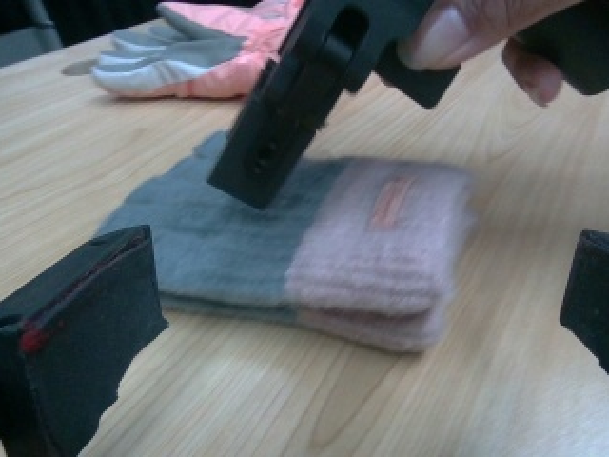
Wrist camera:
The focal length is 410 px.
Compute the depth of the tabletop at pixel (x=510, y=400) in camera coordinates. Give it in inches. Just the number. 5.1
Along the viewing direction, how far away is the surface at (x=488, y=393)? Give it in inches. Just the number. 5.2
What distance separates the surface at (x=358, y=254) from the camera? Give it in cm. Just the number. 13.8
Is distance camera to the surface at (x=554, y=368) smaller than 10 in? yes
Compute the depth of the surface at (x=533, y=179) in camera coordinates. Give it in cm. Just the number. 21.9
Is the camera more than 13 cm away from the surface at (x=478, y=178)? yes
